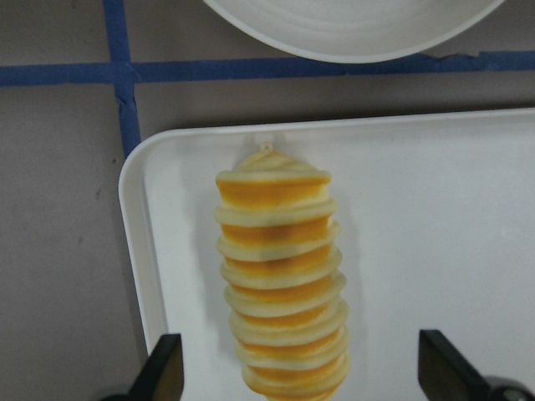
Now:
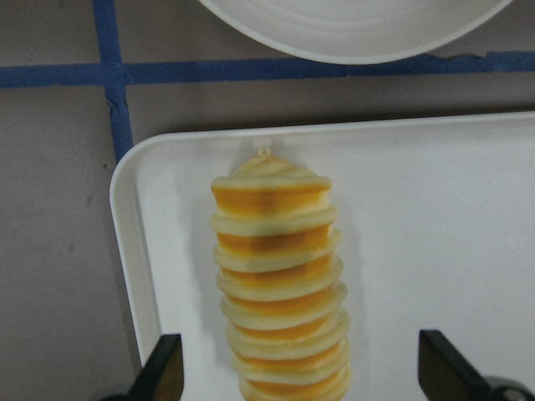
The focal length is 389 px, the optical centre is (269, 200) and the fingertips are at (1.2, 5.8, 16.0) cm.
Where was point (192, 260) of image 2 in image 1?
[197, 251]
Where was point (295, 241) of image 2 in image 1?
[296, 232]
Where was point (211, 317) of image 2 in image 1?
[214, 306]
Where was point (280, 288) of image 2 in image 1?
[282, 277]
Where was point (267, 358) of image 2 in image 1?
[269, 345]
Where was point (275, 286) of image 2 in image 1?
[278, 275]
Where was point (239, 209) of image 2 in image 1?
[243, 201]
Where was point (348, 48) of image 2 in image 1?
[347, 47]
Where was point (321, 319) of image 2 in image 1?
[321, 307]
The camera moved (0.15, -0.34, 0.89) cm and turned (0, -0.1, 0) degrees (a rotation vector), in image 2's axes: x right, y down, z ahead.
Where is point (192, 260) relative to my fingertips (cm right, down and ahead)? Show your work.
Match in image 1: (197, 251)
Lens distortion: small
Corrected for the turn = (197, 251) rotated by (0, 0.1, 0) degrees = (198, 251)
Disparity in y = 251 − 260 = -9 px, too small to triangulate
Estimated depth ≈ 22.1 cm
Right of the camera = (x − centre x) × depth / focal length = (192 − 269) × 22.1 / 389 = -4.4 cm
Down from the camera = (y − centre y) × depth / focal length = (260 − 200) × 22.1 / 389 = 3.4 cm
Offset = (right, down, depth) − fingertips = (-4.4, 3.4, 22.1) − (1.2, 5.8, 16.0) = (-5.6, -2.4, 6.1) cm
Is that point where the fingertips would close? no
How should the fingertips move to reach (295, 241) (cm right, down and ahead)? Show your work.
Match in image 1: (296, 232)
Lens distortion: small
Corrected for the turn = (296, 232) rotated by (0, 0.1, 0) degrees = (297, 232)
Disparity in y = 232 − 241 = -9 px, too small to triangulate
Estimated depth ≈ 17.6 cm
Right of the camera = (x − centre x) × depth / focal length = (295 − 269) × 17.6 / 389 = 1.2 cm
Down from the camera = (y − centre y) × depth / focal length = (241 − 200) × 17.6 / 389 = 1.9 cm
Offset = (right, down, depth) − fingertips = (1.2, 1.9, 17.6) − (1.2, 5.8, 16.0) = (0.0, -3.9, 1.6) cm
Is that point where the fingertips would close? no
